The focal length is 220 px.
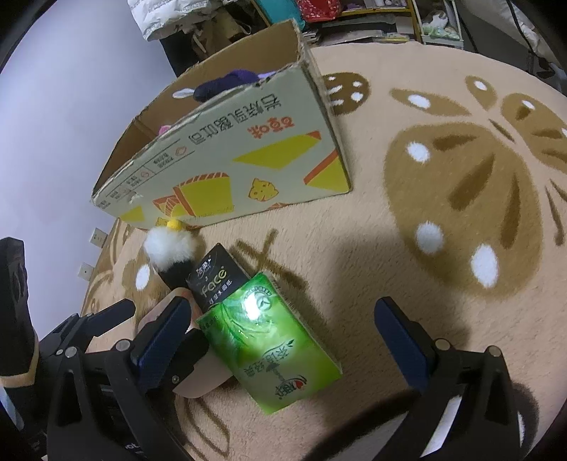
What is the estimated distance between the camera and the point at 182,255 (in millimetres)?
180

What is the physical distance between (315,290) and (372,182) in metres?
0.092

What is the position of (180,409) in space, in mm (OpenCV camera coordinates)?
(-94, 160, 137)

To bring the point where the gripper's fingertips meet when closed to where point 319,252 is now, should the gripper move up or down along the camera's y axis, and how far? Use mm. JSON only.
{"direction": "up", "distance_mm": 24}

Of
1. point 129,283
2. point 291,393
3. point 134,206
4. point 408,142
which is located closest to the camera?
point 291,393

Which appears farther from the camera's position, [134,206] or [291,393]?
[134,206]

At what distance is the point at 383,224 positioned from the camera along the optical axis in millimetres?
140

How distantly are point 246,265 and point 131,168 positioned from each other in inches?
4.70

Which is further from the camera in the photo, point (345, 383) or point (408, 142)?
point (408, 142)

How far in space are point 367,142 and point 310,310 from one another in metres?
0.148

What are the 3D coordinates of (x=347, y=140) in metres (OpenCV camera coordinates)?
(0.060, -0.088, 0.184)

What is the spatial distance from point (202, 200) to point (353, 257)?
126 mm

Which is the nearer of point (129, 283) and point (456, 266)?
point (456, 266)

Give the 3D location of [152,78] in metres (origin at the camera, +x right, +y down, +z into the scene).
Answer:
(-0.727, -0.873, 0.823)

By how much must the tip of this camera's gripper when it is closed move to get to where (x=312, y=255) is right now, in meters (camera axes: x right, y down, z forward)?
(0.020, -0.022, 0.026)

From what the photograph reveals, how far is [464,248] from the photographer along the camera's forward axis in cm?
10.5

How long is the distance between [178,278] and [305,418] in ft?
0.509

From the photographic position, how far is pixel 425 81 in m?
0.176

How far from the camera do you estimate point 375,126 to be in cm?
17.6

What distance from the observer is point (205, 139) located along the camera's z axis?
0.112m

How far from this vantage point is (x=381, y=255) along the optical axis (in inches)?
5.23

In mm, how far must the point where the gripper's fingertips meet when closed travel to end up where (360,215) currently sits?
78

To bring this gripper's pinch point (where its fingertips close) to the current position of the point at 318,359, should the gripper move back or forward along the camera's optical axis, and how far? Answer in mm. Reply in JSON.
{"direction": "back", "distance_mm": 31}

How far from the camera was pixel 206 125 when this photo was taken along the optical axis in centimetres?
10.2

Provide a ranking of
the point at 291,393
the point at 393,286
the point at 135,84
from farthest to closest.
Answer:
the point at 135,84
the point at 393,286
the point at 291,393

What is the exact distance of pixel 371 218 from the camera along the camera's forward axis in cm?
14.6

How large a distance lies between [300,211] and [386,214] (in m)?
0.067
